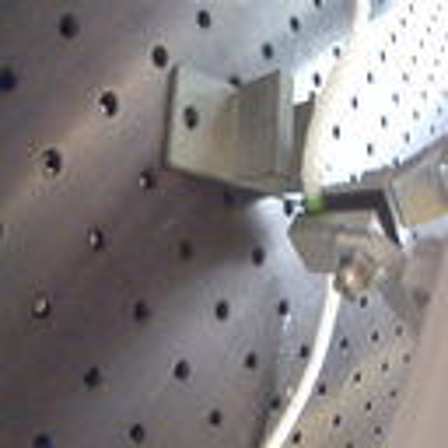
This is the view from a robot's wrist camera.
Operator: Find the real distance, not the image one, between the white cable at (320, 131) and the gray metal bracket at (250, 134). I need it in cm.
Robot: 2.6cm
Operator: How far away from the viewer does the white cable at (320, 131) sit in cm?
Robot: 12.1cm
